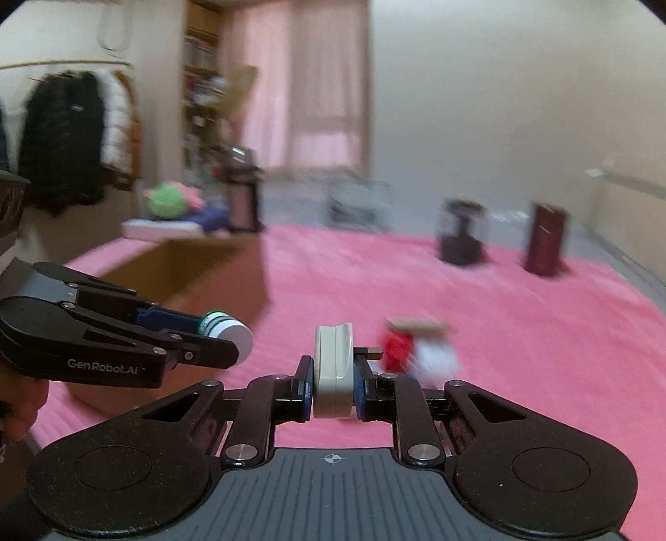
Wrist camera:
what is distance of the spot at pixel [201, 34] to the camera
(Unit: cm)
182.6 centimeters
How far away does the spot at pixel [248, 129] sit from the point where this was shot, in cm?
229.9 centimeters
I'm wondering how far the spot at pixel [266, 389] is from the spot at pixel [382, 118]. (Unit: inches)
60.9 inches
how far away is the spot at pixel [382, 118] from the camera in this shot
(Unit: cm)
134.9 centimeters
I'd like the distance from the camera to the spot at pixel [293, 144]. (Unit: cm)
225.2 centimeters
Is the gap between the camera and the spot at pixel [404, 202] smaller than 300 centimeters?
Yes
